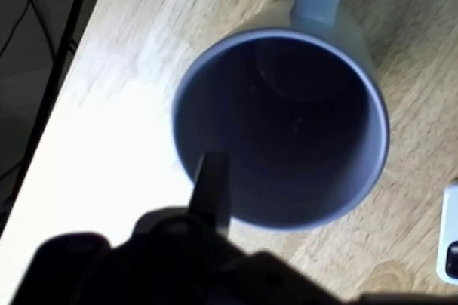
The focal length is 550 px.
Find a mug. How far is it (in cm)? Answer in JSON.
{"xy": [282, 136], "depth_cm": 29.7}
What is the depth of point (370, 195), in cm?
35.9
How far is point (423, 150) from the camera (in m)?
0.343
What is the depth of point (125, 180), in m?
0.382
